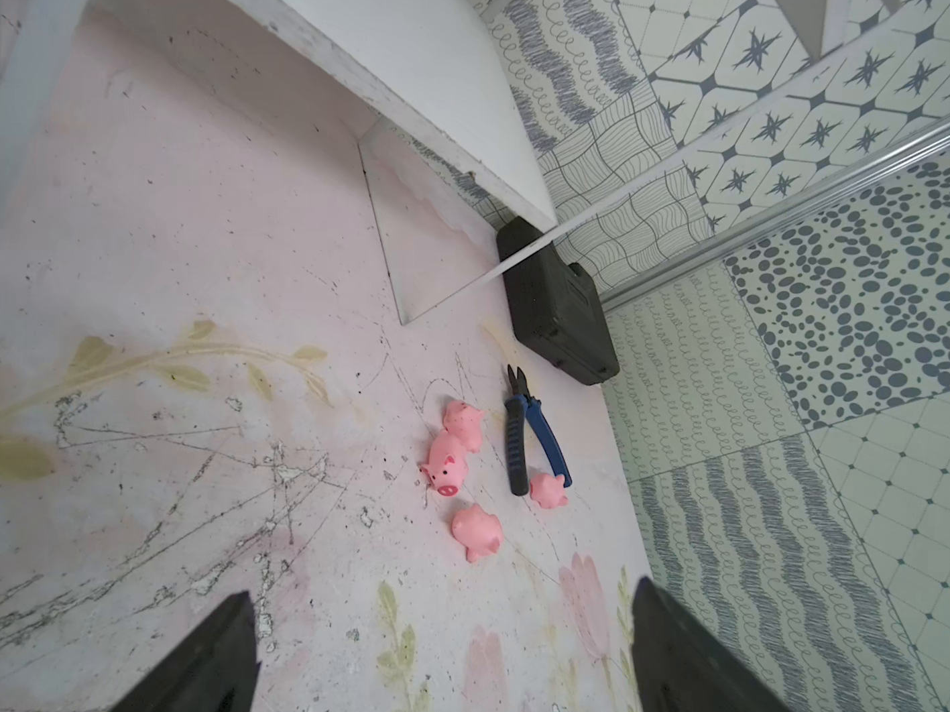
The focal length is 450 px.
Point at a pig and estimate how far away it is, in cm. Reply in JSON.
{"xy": [476, 528], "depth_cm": 35.7}
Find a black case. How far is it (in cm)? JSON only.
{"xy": [556, 313], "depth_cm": 59.1}
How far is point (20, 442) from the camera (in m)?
0.184
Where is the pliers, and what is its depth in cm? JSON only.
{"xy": [520, 405], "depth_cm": 50.9}
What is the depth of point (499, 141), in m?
0.289
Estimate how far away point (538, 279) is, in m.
0.616
